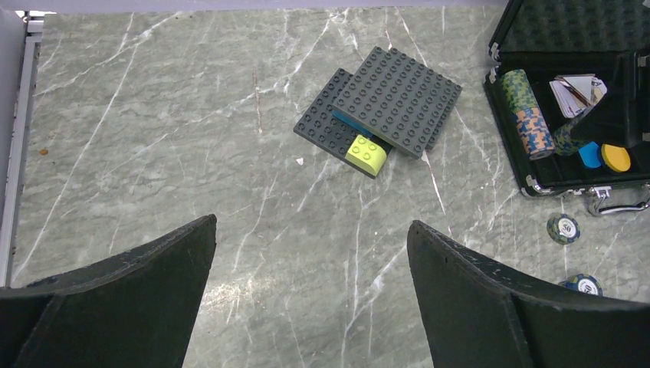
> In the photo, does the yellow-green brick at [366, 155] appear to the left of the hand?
No
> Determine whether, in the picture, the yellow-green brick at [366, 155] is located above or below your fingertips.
Above
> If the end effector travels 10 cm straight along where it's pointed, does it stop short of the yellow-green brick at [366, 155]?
Yes
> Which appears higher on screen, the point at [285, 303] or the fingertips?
The fingertips
